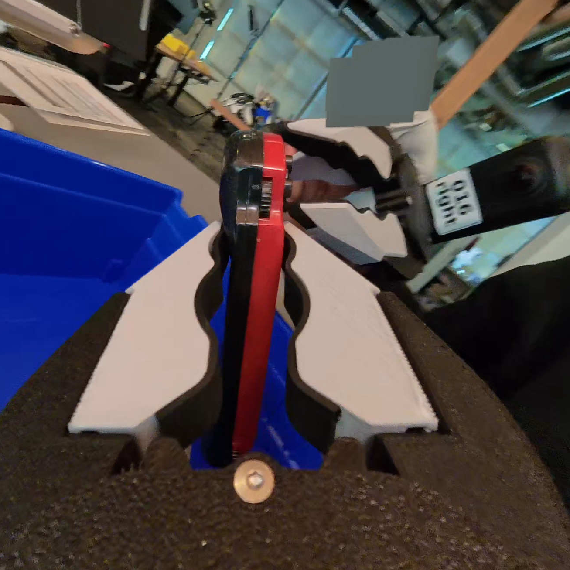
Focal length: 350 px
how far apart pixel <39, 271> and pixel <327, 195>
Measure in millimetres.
221 millimetres
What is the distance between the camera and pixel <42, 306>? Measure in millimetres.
236 millimetres
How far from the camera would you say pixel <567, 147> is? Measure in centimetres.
20.1 centimetres
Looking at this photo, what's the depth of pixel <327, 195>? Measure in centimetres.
24.1 centimetres
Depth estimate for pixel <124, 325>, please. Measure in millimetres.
82 millimetres
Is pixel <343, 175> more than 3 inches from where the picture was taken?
Yep
